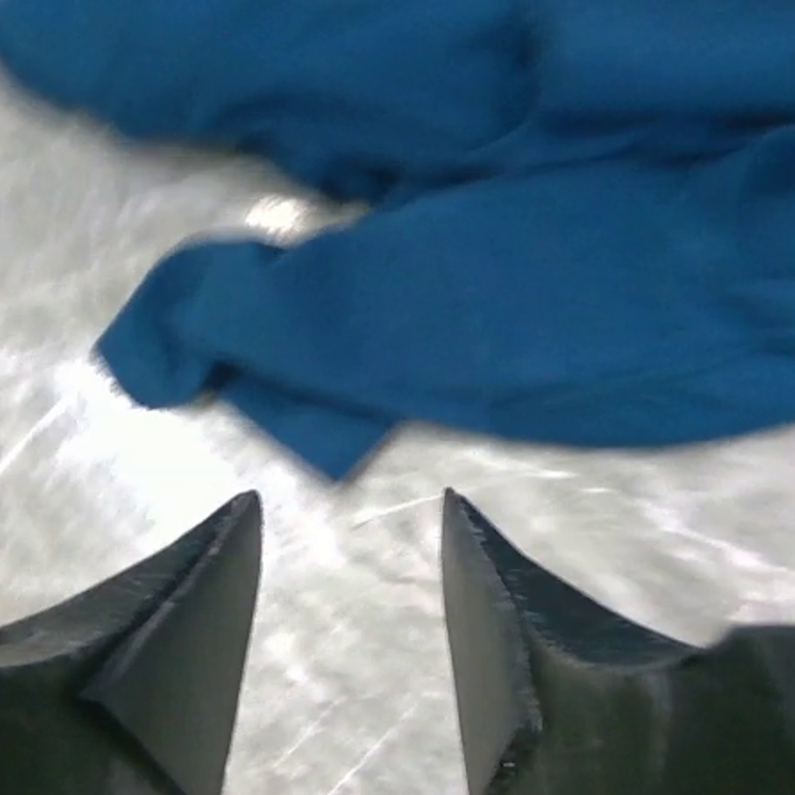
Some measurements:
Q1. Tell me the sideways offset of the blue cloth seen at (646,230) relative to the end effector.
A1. right 11 cm

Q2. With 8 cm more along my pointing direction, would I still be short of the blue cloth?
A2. yep

